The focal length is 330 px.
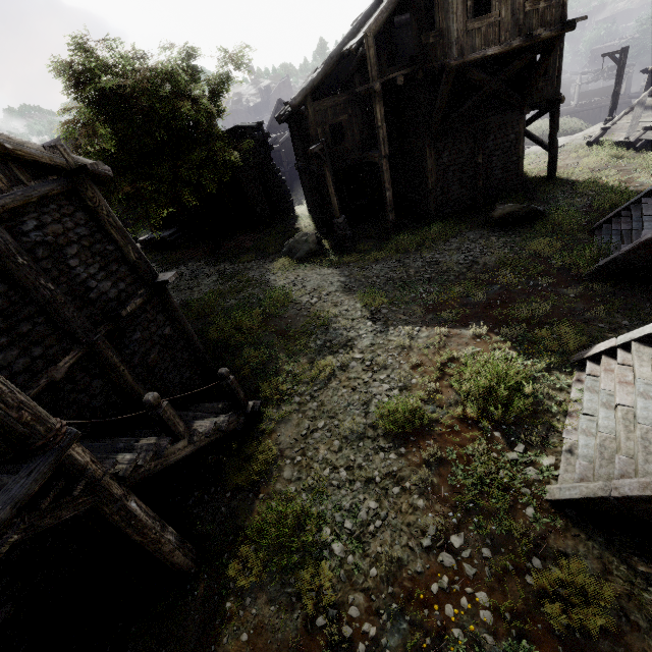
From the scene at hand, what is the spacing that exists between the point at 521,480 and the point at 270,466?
17.1 ft

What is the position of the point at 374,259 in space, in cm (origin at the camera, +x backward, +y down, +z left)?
(-1564, -320, -232)

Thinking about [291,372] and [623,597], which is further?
[291,372]

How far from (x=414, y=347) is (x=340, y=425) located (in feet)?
11.3

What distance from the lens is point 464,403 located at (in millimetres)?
7684

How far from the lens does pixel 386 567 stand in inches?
212

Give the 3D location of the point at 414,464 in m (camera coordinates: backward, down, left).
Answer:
(-6.83, 2.89, -1.85)

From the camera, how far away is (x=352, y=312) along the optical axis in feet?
39.8

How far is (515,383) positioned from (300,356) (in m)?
6.19

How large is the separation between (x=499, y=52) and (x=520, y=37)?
2.88ft

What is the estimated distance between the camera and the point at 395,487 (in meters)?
6.52

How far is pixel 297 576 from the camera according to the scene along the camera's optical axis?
5617mm

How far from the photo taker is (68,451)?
4.39m

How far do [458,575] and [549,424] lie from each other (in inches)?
140

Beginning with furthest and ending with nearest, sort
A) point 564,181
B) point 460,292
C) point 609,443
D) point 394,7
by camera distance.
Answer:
point 564,181, point 394,7, point 460,292, point 609,443

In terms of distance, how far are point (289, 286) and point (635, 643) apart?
13062 mm

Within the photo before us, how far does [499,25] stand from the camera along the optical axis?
39.4 feet

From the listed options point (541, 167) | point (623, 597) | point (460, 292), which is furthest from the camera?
point (541, 167)

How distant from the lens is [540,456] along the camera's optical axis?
6277mm

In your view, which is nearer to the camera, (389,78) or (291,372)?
(291,372)

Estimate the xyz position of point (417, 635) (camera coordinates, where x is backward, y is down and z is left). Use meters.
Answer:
(-4.71, 4.47, -1.32)

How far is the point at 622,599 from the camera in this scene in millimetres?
4496

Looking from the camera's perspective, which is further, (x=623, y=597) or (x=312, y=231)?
(x=312, y=231)
